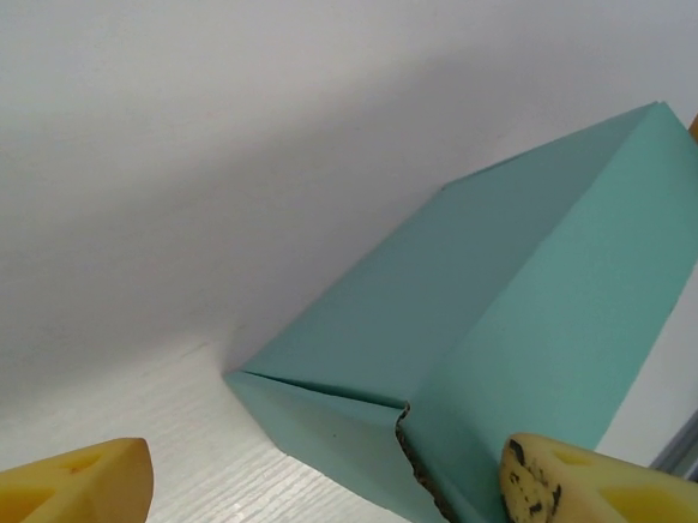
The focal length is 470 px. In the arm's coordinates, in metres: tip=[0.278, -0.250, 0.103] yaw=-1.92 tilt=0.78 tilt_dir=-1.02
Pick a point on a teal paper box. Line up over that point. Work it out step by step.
Teal paper box: pixel (509, 312)
Where the gripper would land: (198, 408)
Offset right in the picture: about 0.036 m
Offset up in the picture: about 0.029 m
Picture right, in the arm's axes = (cos(yaw), sin(yaw)) = (cos(-1.92), sin(-1.92)) = (-0.342, -0.940)
Picture up, in the arm's axes = (-sin(yaw), cos(yaw)) = (0.940, -0.342)
Move = offset right * picture right + offset up * picture up = 0.036 * (-0.342, -0.940) + 0.029 * (0.940, -0.342) = (0.015, -0.044) m
Target = tip + move = (0.278, -0.250) + (0.015, -0.044) = (0.293, -0.294) m
Length of the move = sqrt(0.015^2 + (-0.044)^2) = 0.046 m
Lined up already (within 0.02 m)? 0.046 >= 0.02, so no
